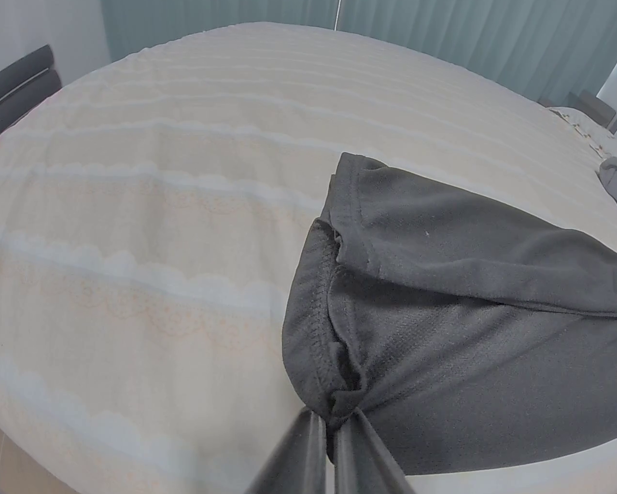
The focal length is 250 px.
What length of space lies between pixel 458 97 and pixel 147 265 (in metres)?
0.595

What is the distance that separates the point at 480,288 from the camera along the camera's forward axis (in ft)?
0.418

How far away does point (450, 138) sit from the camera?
27.0cm

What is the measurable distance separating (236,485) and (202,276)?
95mm

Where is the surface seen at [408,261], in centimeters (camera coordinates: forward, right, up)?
(13.1, 5.5, -0.7)

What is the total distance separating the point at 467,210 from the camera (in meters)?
0.169

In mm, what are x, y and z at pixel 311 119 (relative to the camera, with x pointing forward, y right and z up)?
(245, 2, 131)

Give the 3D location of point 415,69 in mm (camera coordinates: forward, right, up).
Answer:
(543, 260, 461)

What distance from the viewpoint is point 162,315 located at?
0.106 metres

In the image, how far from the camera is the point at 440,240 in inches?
5.93

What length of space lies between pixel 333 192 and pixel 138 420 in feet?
0.538

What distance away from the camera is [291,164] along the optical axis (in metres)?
0.190

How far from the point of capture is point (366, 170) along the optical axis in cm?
17.8

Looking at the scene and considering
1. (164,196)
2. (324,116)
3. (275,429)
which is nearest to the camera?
(275,429)

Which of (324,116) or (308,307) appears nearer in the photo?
(308,307)

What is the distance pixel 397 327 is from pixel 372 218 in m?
0.066

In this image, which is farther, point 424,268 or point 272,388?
point 424,268

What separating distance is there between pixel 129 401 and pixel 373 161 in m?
0.213

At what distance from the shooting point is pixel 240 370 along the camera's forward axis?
9.5 cm

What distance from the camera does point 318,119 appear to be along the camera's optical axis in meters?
0.246

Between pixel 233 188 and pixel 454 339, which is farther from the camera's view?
pixel 233 188

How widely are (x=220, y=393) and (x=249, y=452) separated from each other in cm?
2.6

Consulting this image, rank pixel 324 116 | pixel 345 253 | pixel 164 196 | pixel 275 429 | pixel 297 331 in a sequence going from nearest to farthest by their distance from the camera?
1. pixel 275 429
2. pixel 297 331
3. pixel 345 253
4. pixel 164 196
5. pixel 324 116
